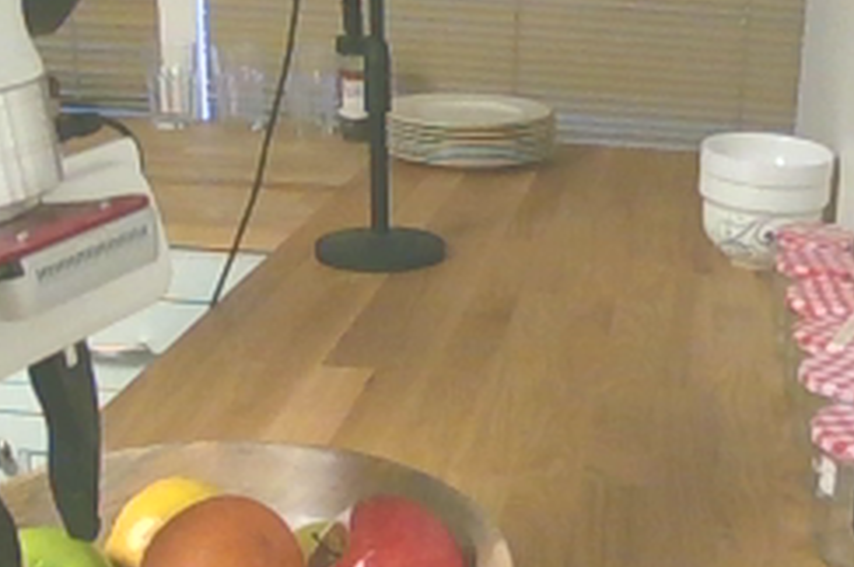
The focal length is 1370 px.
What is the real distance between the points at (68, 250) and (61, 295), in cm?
2.1
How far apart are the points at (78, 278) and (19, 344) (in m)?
0.04
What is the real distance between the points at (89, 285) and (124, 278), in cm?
2.1
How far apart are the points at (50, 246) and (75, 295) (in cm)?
2.6
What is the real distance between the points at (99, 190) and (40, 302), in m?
0.06
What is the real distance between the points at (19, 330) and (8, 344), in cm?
0.8
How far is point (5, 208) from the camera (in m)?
0.57
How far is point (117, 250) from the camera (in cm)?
64.2
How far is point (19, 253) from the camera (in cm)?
59.5
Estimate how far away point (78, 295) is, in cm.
62.4
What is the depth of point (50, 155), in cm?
57.7
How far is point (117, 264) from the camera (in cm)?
64.3
